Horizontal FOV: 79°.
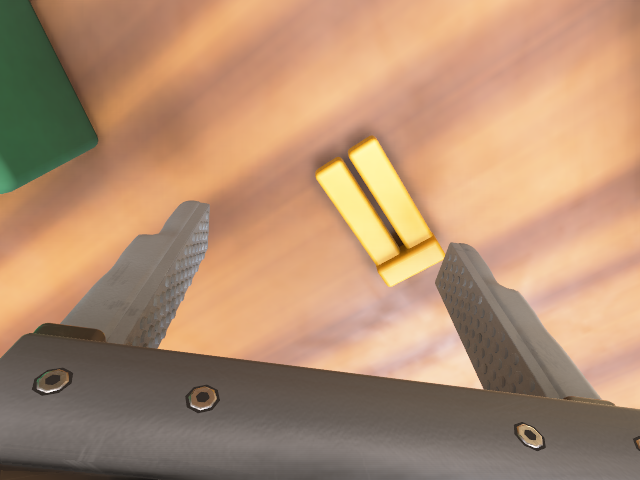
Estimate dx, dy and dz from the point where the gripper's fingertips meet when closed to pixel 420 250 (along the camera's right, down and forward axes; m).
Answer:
(0.041, 0.003, 0.019)

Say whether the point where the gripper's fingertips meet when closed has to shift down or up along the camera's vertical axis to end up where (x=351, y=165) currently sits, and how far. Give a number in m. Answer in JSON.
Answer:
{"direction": "up", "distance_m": 0.034}

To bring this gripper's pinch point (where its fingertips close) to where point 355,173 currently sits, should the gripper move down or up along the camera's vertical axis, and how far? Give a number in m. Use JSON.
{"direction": "up", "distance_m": 0.030}

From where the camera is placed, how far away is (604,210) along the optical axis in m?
0.176

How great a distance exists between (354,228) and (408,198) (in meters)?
0.026

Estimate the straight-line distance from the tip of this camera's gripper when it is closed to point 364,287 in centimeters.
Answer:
5.1

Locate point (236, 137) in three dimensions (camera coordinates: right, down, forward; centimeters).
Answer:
(-3.4, -4.2, 15.9)

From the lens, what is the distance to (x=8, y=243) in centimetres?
18.1

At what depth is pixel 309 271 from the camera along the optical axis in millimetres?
190

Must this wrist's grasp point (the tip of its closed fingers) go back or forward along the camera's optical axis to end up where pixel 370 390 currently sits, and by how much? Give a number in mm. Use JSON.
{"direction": "back", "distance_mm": 89}

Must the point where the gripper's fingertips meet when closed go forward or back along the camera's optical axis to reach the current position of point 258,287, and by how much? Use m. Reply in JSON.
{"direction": "forward", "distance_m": 0.042}

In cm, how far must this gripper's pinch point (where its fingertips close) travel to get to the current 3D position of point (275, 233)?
3.7

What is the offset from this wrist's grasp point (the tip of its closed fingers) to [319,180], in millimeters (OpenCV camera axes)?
(-4, -26, 7)

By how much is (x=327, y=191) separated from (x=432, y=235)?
0.052 metres

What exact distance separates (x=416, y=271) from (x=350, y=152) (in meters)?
0.062

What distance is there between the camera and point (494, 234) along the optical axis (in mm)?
182

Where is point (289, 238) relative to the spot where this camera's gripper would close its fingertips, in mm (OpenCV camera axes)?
(-18, -3, 29)

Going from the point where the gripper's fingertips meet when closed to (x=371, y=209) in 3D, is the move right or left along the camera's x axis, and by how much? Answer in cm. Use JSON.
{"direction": "right", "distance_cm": 1.9}

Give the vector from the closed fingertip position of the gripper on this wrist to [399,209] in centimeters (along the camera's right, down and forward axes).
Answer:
(3.1, -1.5, 1.4)

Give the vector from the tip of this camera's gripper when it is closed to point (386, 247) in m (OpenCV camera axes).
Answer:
(0.026, 0.001, 0.022)
